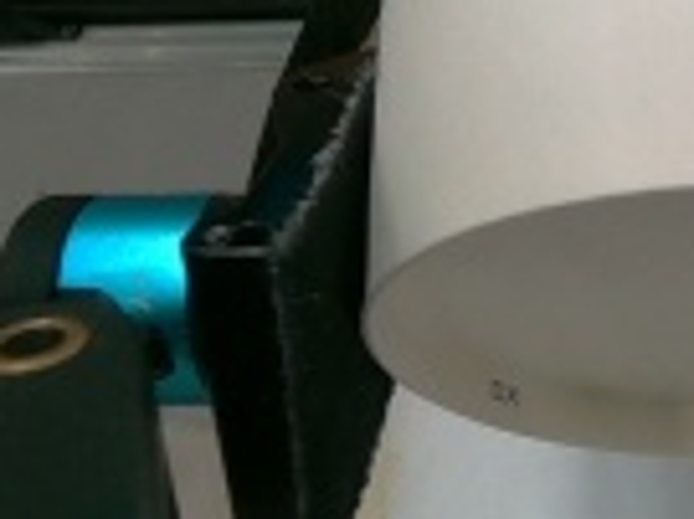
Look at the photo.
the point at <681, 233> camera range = 6.6cm
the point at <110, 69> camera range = 149.6cm
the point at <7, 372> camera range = 7.6cm
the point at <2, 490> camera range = 6.7cm
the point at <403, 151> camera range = 7.7cm
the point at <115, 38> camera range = 154.8cm
